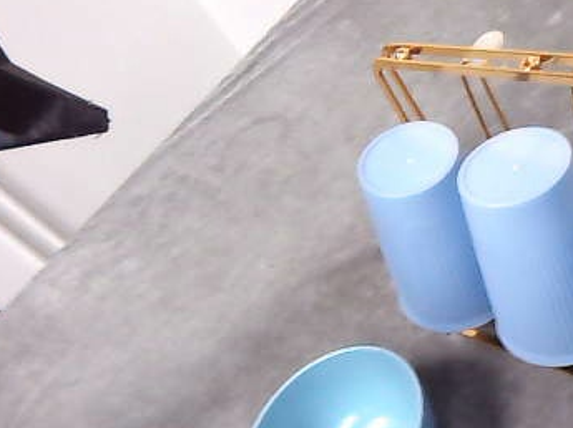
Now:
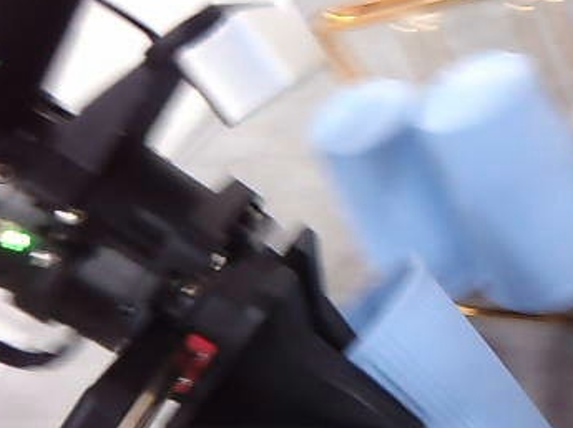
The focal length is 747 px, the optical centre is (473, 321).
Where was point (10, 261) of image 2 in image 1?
moved
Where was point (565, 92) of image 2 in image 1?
out of view
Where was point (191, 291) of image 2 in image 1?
moved
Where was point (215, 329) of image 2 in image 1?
moved
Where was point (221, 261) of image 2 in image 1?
moved
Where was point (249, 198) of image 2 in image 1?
moved
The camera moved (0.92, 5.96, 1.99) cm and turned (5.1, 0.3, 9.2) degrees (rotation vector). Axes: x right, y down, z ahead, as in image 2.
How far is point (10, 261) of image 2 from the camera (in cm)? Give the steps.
Match in image 1: it moved, so can't triangulate
Depth by eye ~ 20.8 cm
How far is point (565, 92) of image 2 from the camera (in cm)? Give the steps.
Match in image 1: out of view, so can't triangulate
Depth by eye ~ 54.3 cm
